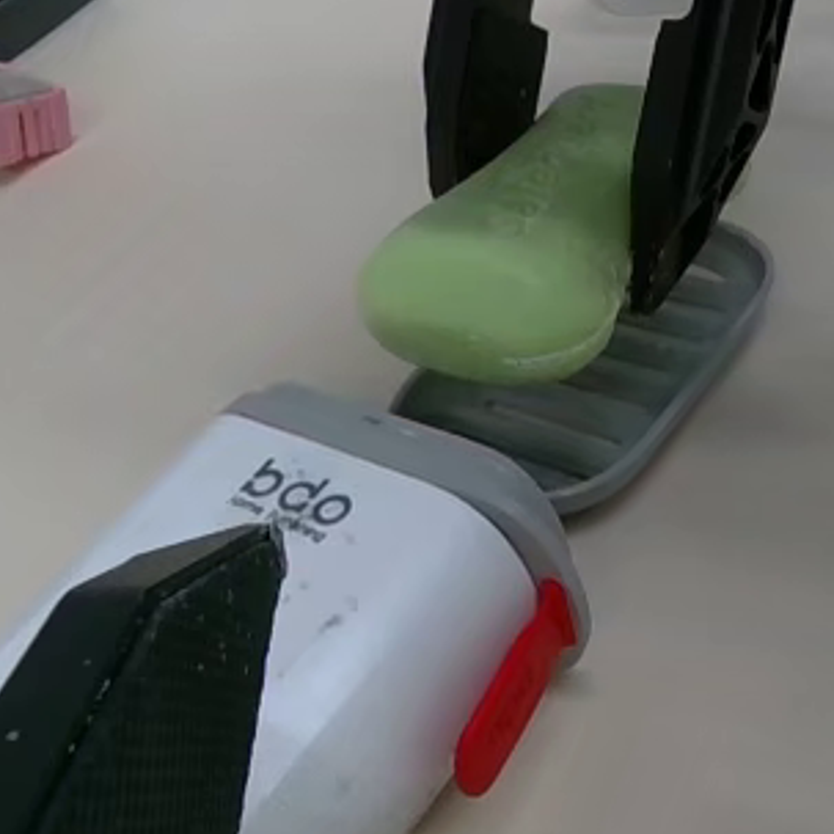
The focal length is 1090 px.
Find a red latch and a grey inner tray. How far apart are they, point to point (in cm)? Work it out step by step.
Red latch: pixel (529, 667), depth: about 15.5 cm
Grey inner tray: pixel (584, 433), depth: about 21.1 cm
Difference in the image plane: about 3.8 cm
Depth difference = 21.1 - 15.5 = 5.6 cm
Total distance = sqrt(difference in the image plane^2 + depth difference^2) = sqrt(3.8^2 + 5.6^2) = 6.8 cm
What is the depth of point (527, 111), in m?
0.226
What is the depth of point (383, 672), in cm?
14.0
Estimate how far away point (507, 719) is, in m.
0.153
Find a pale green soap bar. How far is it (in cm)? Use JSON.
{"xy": [496, 282], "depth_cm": 18.4}
